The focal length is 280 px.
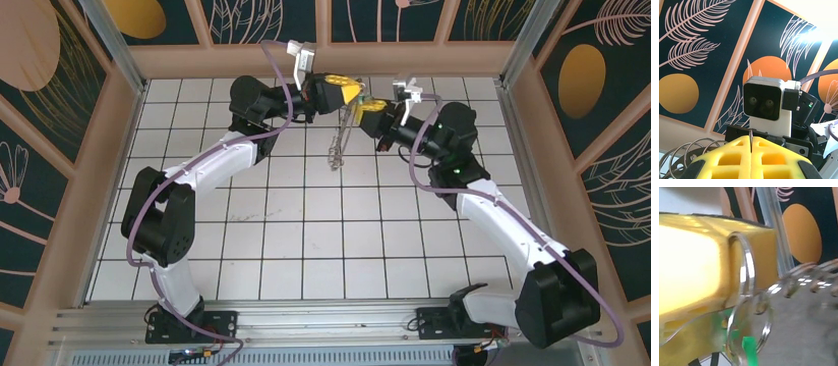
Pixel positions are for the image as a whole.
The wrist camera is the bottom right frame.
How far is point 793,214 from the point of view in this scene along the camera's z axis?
792 mm

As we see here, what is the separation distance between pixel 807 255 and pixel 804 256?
0.013 meters

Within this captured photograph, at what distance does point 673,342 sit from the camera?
0.256 ft

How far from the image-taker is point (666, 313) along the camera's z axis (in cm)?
7.7

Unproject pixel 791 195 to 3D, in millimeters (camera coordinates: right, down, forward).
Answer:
(114, -218, 768)

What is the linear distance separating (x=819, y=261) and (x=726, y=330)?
0.725m

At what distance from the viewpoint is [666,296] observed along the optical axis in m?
0.077

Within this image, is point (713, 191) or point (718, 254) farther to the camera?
point (713, 191)

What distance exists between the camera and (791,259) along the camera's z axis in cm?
88.7

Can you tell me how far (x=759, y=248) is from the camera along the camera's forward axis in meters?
0.081

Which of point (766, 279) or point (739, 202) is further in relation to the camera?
point (739, 202)

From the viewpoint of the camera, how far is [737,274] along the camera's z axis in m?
0.071

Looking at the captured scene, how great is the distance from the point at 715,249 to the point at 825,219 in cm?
66.8

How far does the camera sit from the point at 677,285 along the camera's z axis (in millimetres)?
76

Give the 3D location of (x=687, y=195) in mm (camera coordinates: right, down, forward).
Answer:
(-32, -43, 149)

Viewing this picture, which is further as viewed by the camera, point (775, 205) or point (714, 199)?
point (775, 205)

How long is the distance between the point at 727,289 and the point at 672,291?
1.7 centimetres
